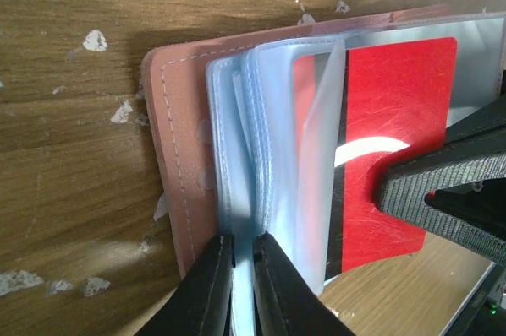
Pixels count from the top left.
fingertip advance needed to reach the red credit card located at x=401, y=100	2.6 cm.
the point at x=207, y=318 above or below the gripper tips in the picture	Below.
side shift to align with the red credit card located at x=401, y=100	5.0 cm to the right.
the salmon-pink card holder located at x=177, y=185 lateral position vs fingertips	1.6 cm to the left.
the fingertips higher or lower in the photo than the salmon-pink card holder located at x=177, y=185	Lower.
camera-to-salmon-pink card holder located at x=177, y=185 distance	8.3 cm.
